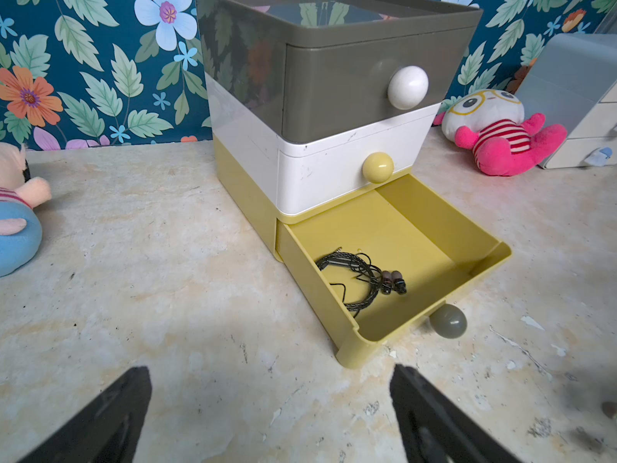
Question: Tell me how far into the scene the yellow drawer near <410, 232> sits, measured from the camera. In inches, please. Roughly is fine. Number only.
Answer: 14

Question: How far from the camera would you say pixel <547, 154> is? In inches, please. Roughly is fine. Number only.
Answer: 18

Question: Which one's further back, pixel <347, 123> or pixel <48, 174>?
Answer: pixel <48, 174>

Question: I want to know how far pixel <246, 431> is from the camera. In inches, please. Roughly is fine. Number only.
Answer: 8

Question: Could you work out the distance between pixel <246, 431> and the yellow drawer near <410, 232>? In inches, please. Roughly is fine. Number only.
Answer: 11

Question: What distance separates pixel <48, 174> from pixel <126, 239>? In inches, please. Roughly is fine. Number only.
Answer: 8

